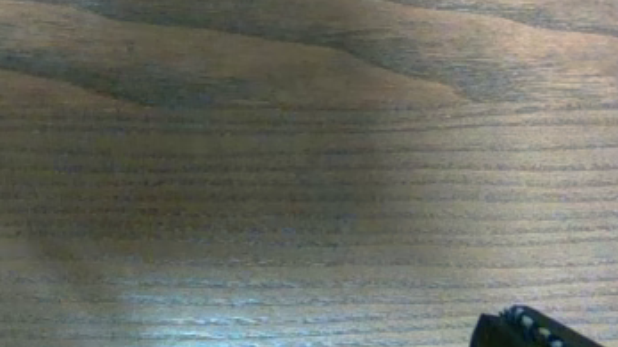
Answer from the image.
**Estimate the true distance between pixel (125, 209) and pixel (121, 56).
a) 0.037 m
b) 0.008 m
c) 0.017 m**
a

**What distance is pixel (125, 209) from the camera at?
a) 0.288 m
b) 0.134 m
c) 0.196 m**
b

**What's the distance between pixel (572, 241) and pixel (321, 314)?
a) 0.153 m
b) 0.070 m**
b

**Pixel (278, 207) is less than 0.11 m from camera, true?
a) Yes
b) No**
b

